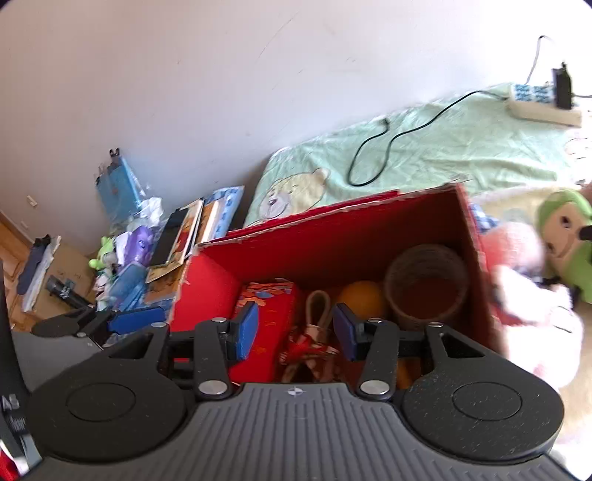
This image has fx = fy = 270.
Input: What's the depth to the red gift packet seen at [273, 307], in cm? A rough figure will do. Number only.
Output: 32
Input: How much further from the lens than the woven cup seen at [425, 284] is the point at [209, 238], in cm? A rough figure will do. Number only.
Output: 31
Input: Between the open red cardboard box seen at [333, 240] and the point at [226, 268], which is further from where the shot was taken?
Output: point at [226, 268]
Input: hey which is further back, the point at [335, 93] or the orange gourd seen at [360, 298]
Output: point at [335, 93]
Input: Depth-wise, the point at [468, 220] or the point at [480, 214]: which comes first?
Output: point at [468, 220]
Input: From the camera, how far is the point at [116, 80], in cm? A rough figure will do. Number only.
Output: 54
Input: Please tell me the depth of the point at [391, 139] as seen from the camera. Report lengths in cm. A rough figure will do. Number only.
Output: 49
